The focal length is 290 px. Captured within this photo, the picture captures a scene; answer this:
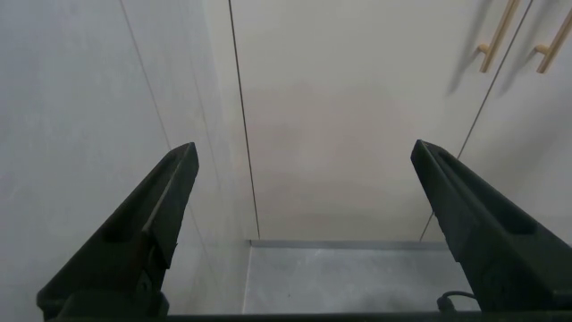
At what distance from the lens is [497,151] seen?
1.593 ft

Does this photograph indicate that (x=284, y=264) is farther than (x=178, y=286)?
Yes

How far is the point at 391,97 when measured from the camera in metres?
0.431

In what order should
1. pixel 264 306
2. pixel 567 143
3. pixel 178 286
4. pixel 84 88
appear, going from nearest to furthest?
1. pixel 84 88
2. pixel 178 286
3. pixel 567 143
4. pixel 264 306

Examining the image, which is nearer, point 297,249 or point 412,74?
point 412,74

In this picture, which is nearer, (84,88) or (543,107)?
(84,88)

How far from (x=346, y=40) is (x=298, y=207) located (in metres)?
0.349

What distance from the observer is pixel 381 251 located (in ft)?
2.584

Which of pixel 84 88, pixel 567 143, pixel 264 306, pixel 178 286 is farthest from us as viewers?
pixel 264 306

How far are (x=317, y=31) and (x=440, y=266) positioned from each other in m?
0.690

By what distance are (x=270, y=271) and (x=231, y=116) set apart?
441mm

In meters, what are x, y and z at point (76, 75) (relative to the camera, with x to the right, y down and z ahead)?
(-0.121, -0.052, 0.167)

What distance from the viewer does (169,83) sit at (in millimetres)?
289

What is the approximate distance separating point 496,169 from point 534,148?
63 millimetres

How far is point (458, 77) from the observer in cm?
40.6

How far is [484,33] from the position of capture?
1.210 ft

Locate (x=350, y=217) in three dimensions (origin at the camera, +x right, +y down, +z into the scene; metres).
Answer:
(0.141, 0.114, 0.627)

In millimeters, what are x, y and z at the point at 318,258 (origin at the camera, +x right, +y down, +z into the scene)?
(89, 249, 772)

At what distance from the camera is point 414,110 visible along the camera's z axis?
443 millimetres

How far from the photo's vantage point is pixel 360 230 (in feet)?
2.153

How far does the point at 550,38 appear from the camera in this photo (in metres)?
0.369

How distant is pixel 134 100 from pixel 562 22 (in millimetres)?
497
